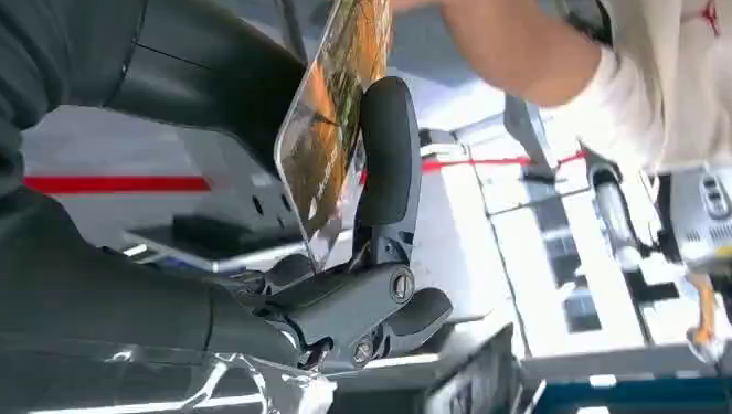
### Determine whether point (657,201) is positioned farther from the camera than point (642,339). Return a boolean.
false

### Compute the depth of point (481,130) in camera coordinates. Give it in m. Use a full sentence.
Looking through the camera, point (481,130) is about 5.57 m away.

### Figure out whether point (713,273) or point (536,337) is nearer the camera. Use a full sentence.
Checking point (536,337) against point (713,273), the one with less depth is point (713,273).

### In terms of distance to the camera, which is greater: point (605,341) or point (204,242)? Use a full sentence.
Measured from the camera, the farther of point (605,341) and point (204,242) is point (605,341).

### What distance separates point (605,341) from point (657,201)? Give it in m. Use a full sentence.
The distance separating point (605,341) and point (657,201) is roughly 4.30 m.

